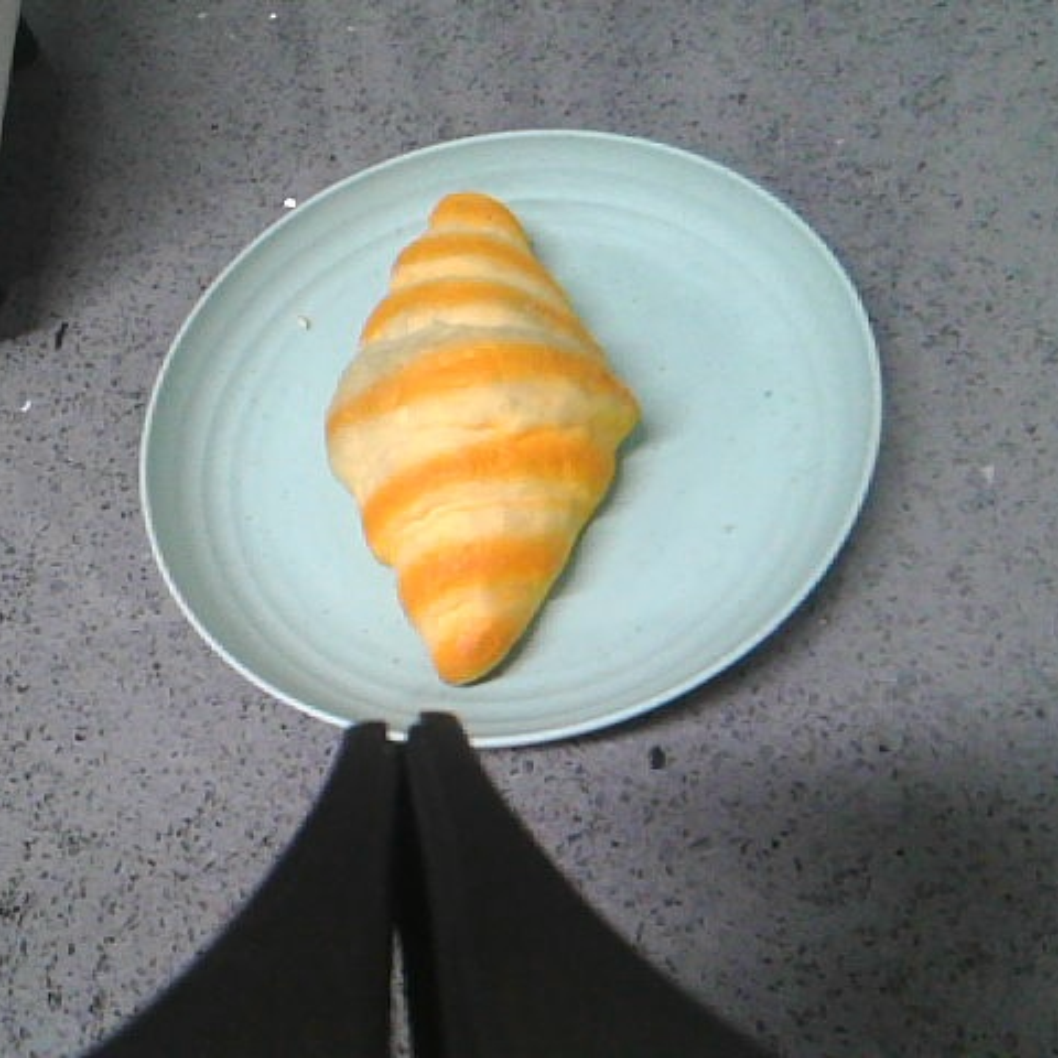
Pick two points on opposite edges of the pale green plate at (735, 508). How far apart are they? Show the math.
Physical size ≈ 19.6 cm
Opposite edges: (142, 438), (878, 438)
Size in the image = 878 − 142 = 736 px
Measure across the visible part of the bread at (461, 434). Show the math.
Physical size ≈ 7.8 cm
Opposite edges: (342, 375), (602, 505)
Size in the image = √((602 − 342)² + (505 − 375)²) = 291 px
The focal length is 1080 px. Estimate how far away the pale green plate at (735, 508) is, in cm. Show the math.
Depth = focal length × physical size / size in the image = 1080 × 19.6 / 736 = 28.8 cm
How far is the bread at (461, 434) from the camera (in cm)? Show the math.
Depth = focal length × physical size / size in the image = 1080 × 7.8 / 291 = 28.9 cm
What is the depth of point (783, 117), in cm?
36.2
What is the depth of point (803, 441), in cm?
29.1
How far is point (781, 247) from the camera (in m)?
0.308
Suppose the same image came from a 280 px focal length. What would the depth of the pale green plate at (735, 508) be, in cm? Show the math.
Depth = focal length × physical size / size in the image = 280 × 19.6 / 736 = 7.5 cm
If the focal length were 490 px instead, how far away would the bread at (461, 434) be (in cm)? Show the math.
Depth = focal length × physical size / size in the image = 490 × 7.8 / 291 = 13.1 cm
